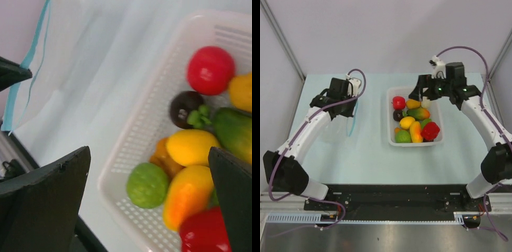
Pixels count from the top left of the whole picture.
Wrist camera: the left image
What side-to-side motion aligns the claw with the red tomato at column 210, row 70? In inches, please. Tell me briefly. 3.5 inches to the right or so.
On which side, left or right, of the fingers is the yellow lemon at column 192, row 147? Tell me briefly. Right, as far as I can tell.
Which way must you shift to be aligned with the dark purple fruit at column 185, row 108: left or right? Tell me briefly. Right.
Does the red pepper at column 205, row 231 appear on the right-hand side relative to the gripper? Yes
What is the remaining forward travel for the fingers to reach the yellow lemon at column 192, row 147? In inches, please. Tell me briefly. Approx. 3.6 inches.
